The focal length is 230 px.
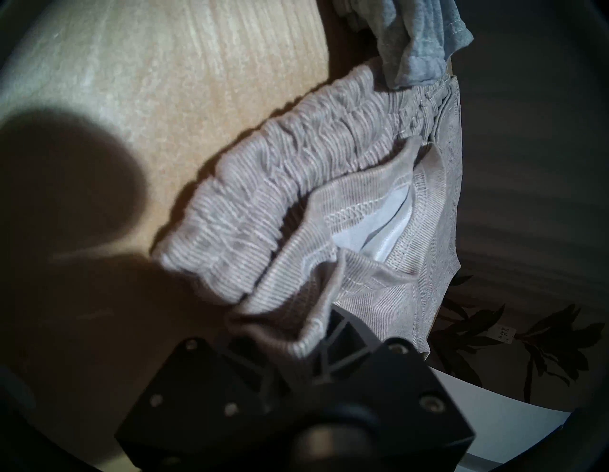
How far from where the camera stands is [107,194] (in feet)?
0.18

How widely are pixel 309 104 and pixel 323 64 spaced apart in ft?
0.10

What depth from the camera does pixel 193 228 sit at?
7.0 centimetres

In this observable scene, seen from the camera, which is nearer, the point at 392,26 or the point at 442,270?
the point at 392,26

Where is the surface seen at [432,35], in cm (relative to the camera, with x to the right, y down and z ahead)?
(5.9, -8.9, 8.3)

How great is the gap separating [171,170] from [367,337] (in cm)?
8.6

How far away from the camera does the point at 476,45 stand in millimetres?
539

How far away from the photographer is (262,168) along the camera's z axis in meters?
0.08

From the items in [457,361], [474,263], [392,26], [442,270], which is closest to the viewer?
[392,26]

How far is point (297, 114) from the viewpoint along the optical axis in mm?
89

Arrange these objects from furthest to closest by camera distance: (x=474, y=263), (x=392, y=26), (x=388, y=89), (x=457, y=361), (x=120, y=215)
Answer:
(x=474, y=263), (x=457, y=361), (x=388, y=89), (x=392, y=26), (x=120, y=215)

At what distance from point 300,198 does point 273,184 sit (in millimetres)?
14

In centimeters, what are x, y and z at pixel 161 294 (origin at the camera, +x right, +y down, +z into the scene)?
(-4.6, 2.0, 7.2)

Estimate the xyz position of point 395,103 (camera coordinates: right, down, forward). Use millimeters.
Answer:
(51, -71, 117)

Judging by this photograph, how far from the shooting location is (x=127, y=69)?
0.166 ft

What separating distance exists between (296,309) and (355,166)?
0.07 meters

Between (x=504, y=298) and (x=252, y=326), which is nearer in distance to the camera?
(x=252, y=326)

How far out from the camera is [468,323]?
965 mm

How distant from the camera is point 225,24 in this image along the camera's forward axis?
66 mm

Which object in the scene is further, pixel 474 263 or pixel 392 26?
pixel 474 263

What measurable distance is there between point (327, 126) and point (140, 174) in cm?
7.5

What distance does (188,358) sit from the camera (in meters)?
0.07

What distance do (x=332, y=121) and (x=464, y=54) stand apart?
0.87m
